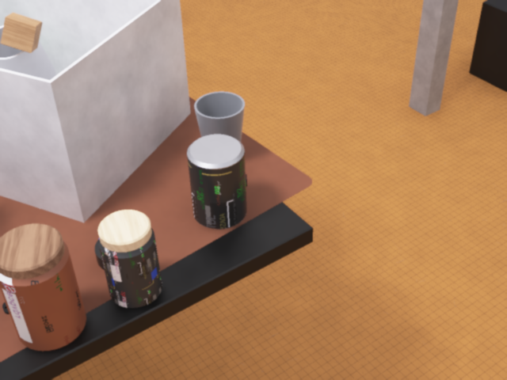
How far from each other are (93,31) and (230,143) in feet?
1.29

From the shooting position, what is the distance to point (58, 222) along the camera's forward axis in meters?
0.95

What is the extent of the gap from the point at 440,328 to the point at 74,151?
1.00m

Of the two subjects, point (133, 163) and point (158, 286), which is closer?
point (158, 286)

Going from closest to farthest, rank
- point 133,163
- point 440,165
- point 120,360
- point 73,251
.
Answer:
point 73,251
point 133,163
point 120,360
point 440,165

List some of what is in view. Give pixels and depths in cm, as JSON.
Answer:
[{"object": "cup", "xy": [220, 108], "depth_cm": 103.9}, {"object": "jar", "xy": [40, 287], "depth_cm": 71.2}]

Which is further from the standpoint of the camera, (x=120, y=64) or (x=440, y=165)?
(x=440, y=165)

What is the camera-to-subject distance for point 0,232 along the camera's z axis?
3.070ft

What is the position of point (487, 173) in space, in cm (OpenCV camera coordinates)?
(67.3, -4.7, 198.3)

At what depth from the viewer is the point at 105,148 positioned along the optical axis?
37.37 inches

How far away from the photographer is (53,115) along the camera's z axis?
0.84 metres

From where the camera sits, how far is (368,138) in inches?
84.07

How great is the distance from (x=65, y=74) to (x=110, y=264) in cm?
23.8

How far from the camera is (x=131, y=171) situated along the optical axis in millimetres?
1029

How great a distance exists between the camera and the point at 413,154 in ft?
6.77

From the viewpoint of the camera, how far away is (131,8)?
3.523ft

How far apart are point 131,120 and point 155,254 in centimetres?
26.8

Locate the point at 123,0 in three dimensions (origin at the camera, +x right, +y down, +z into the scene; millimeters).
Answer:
(-202, -295, 1071)
